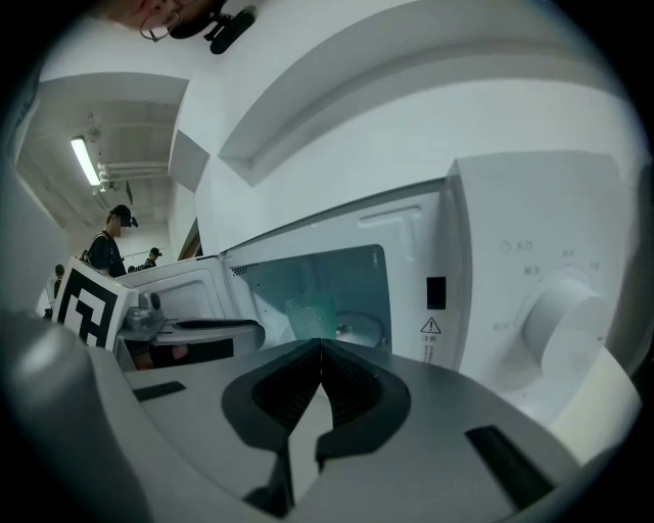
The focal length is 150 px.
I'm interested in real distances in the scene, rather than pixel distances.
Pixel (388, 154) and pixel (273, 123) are 17 inches apart.
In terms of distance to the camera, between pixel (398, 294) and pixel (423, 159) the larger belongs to pixel (423, 159).
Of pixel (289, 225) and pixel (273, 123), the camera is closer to pixel (289, 225).
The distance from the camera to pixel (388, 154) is 12 inches.
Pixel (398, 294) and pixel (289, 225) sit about 4 inches from each other.
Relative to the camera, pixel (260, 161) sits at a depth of 23 inches.
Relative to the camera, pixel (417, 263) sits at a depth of 3 inches.
